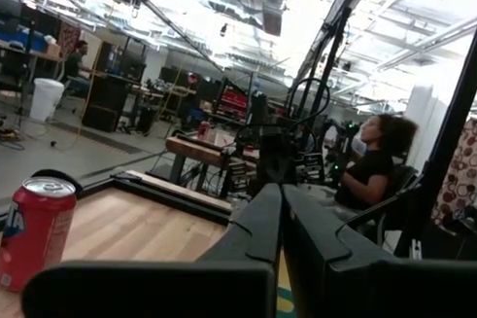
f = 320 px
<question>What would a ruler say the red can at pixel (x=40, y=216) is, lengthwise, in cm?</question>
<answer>13.3</answer>
